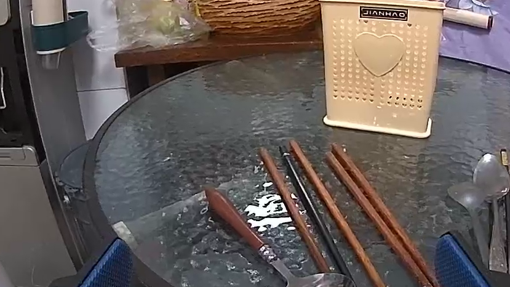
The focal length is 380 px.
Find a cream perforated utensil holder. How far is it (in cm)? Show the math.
Position in the image: (379, 42)
Edge pixels: (324, 59), (436, 70)
Apparent span = √((436 − 324)² + (70 − 59)²) = 113 px
Physical span ≈ 13.1 cm
Distance = focal length × physical span / apparent span = 380 × 13.1 / 113 = 44.1 cm
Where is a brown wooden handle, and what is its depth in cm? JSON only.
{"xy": [222, 206], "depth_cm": 30.4}
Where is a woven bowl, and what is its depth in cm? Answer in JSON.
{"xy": [259, 8], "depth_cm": 94.0}
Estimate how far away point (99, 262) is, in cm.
8.9
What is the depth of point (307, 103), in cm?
54.8
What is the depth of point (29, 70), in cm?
74.8
